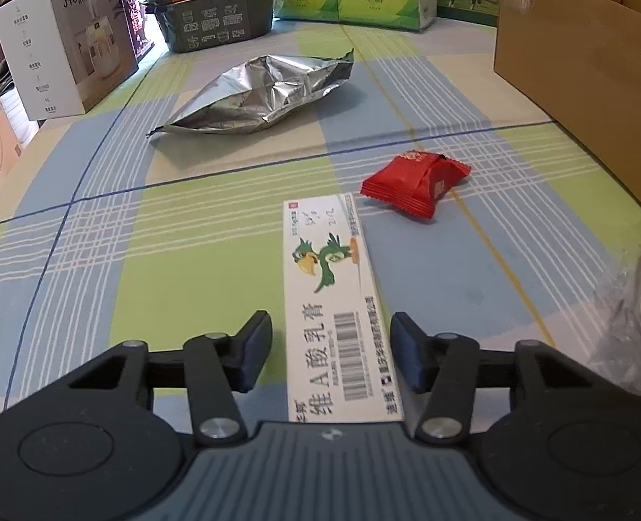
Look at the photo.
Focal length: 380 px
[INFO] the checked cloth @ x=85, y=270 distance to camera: 21.3 cm
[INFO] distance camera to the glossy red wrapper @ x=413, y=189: 21.1 cm
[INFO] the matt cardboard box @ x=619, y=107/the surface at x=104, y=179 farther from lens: the surface at x=104, y=179
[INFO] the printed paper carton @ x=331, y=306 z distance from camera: 14.8 cm
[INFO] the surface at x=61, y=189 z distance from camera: 27.6 cm
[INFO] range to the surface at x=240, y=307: 18.9 cm
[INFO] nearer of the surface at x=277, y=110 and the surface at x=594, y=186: the surface at x=594, y=186
